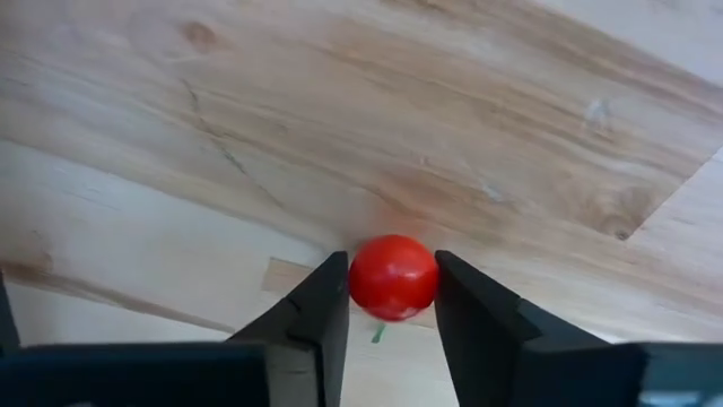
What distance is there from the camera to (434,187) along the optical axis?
3.89 inches

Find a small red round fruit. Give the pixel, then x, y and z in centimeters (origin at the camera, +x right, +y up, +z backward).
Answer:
(393, 277), at (0.7, -1.8, -9.1)

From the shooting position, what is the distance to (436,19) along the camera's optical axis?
76 mm

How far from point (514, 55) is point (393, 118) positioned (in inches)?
1.16

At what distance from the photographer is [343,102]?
8.6cm

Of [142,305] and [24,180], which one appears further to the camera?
[142,305]

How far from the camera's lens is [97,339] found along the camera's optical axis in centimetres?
14.4

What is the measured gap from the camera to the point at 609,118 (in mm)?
87

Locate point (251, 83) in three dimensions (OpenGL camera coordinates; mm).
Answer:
(-26, 29, -84)

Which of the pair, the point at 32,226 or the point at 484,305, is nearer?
the point at 484,305

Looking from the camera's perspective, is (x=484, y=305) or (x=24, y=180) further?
(x=24, y=180)

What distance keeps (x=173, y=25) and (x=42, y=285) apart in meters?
0.109

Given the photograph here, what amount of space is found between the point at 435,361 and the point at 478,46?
11.8cm

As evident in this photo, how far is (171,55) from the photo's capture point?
8.1cm

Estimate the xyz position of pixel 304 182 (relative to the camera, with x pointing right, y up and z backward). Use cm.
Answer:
(-1.6, 0.7, -9.9)

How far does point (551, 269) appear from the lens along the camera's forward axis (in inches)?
4.54

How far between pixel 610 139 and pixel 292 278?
0.099 m

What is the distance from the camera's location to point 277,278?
12.1 centimetres
